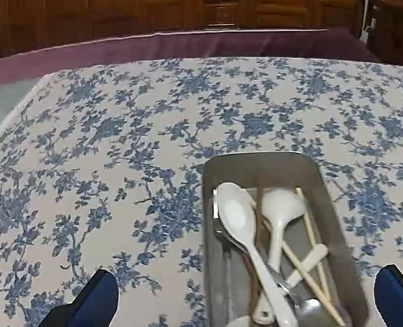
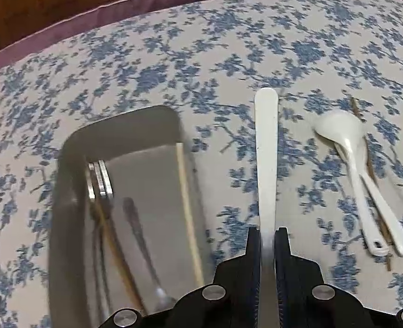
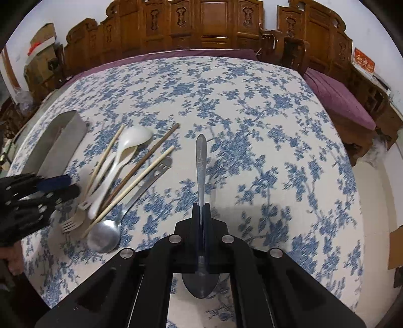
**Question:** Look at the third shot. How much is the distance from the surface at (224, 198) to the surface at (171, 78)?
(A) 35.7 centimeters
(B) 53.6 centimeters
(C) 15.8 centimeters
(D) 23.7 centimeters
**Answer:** A

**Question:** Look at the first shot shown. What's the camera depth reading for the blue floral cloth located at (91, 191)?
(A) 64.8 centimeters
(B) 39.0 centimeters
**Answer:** B

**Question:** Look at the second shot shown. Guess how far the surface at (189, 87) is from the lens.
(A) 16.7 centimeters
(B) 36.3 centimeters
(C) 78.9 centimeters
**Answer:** B

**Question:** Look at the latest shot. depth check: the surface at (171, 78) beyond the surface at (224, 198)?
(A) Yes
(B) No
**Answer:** A

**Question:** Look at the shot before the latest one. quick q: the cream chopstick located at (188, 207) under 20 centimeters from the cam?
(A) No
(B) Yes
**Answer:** A

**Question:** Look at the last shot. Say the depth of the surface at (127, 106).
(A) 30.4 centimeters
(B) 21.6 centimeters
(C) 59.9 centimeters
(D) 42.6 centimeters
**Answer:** A

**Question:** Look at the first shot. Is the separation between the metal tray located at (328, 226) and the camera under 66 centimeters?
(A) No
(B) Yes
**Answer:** B

